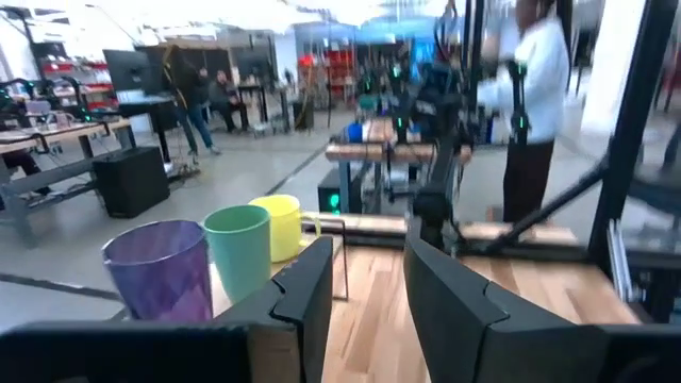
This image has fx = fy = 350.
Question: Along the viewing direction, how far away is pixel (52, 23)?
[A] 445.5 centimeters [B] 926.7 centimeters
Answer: [A] 445.5 centimeters

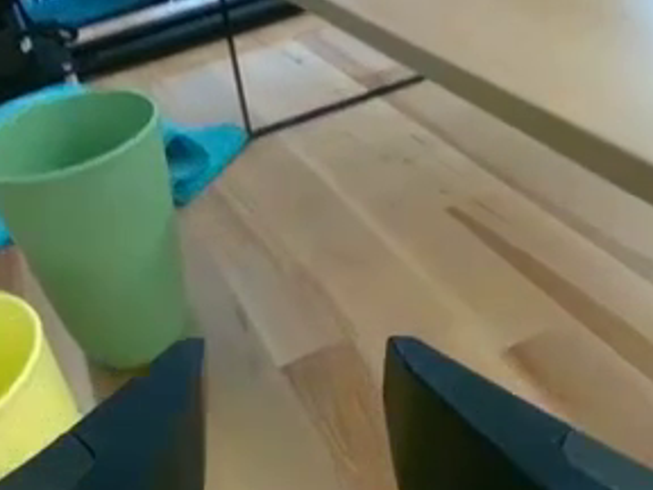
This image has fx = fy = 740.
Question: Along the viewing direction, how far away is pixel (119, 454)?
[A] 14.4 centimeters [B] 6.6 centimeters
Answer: [B] 6.6 centimeters

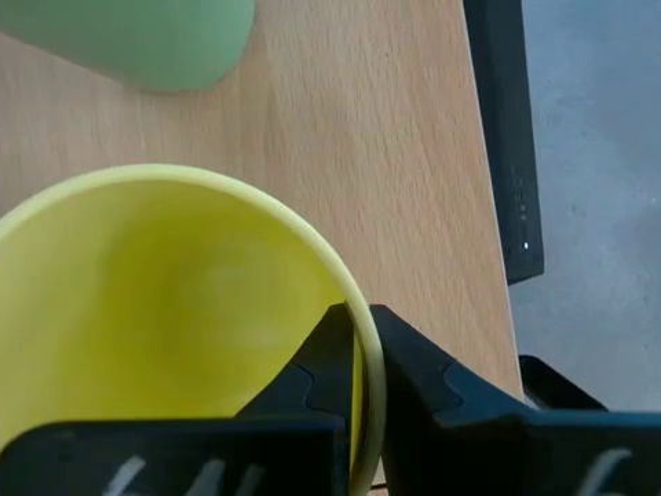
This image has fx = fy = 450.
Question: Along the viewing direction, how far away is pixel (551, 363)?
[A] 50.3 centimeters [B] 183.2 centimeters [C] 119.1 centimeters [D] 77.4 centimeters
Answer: [C] 119.1 centimeters

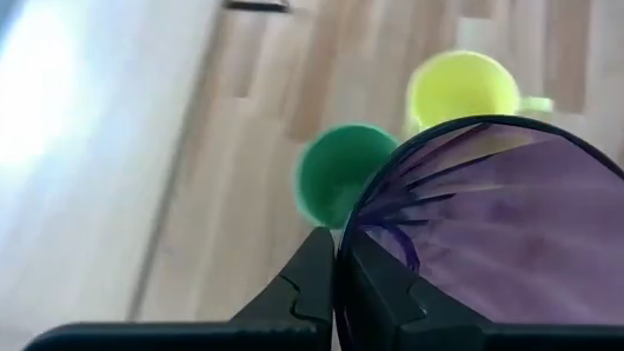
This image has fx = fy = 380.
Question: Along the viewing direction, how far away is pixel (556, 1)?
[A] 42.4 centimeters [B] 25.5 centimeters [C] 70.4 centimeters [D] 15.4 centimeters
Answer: [A] 42.4 centimeters

